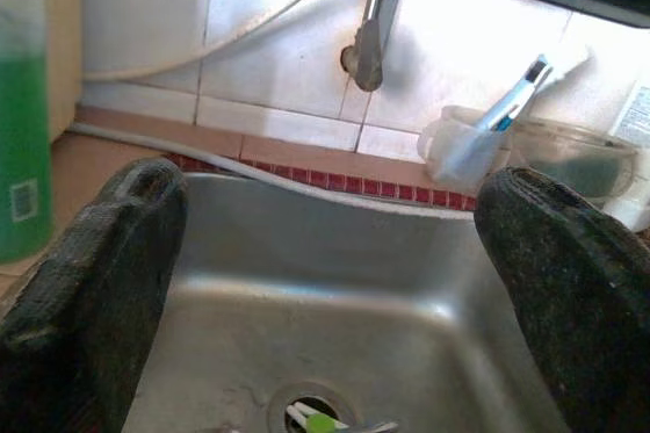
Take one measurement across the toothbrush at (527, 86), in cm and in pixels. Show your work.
Actual size ≈ 8.8 cm
Opposite edges: (487, 129), (550, 63)
Size in the image = √((550 − 487)² + (129 − 63)²) = 91 px
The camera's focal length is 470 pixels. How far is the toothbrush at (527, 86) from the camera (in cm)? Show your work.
Distance from the camera = focal length × actual size ÷ size in the image = 470 × 8.8 ÷ 91 = 45.5 cm
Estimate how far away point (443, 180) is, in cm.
51.5
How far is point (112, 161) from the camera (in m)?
0.422
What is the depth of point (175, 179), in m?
0.095
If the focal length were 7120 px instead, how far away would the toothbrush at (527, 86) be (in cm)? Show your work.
Distance from the camera = focal length × actual size ÷ size in the image = 7120 × 8.8 ÷ 91 = 688.5 cm
